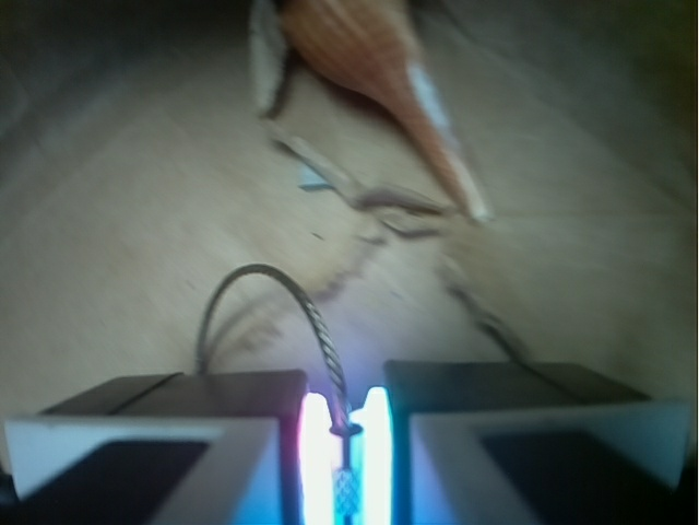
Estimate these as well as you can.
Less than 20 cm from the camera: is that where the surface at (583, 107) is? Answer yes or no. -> yes
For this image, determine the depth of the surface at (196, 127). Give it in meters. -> The z-distance from the camera to the surface at (196, 127) is 0.09 m.
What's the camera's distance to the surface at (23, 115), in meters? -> The surface at (23, 115) sits 0.08 m from the camera.
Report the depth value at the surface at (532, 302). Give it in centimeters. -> From the viewpoint of this photo, the surface at (532, 302) is 8 cm away.
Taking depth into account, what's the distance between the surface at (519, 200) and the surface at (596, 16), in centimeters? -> Measured point to point, the surface at (519, 200) and the surface at (596, 16) are 5 cm apart.
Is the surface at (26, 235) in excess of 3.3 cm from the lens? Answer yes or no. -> yes
